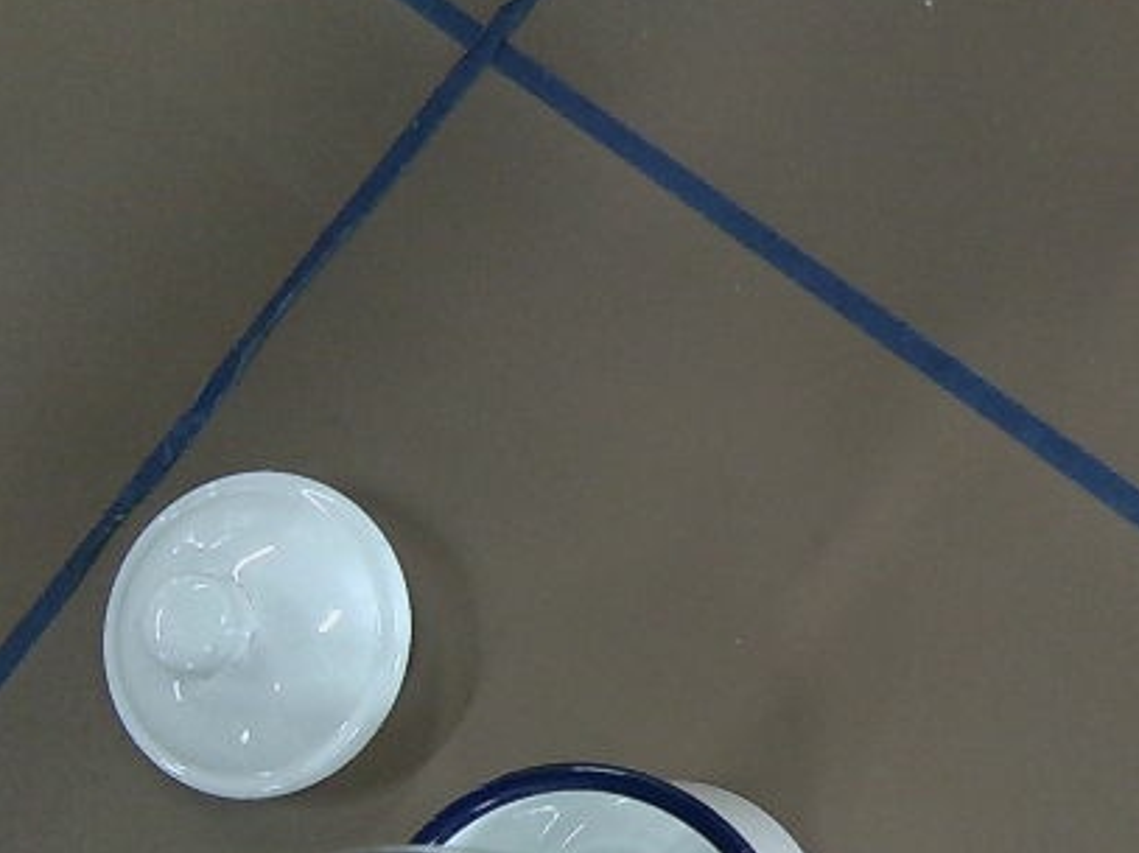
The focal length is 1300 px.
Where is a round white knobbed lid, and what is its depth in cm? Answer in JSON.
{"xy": [258, 616], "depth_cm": 40.9}
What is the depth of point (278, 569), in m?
0.414
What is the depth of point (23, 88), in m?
0.480
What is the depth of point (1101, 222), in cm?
40.2
